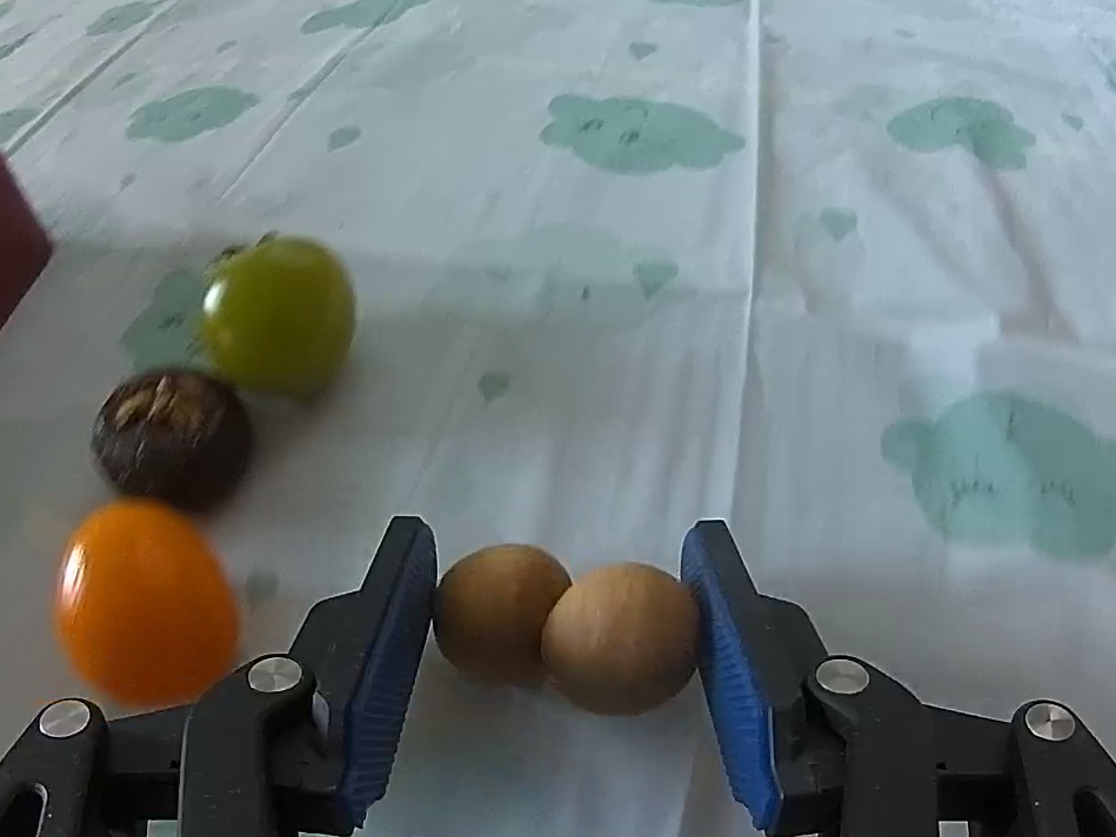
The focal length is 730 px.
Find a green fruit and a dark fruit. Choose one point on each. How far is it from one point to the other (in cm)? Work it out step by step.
Green fruit: pixel (280, 302), depth ≈ 14.3 cm
Dark fruit: pixel (169, 430), depth ≈ 13.3 cm
Offset in the image plane ≈ 3.4 cm
Depth offset = 14.3 − 13.3 = 1.0 cm
Distance = √(offset in the image plane² + depth offset²) = √(3.4² + 1.0²) = 3.5 cm
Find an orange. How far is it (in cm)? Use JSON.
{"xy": [142, 600], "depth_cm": 9.9}
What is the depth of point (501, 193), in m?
0.204
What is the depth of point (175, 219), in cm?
21.1
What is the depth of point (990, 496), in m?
0.130
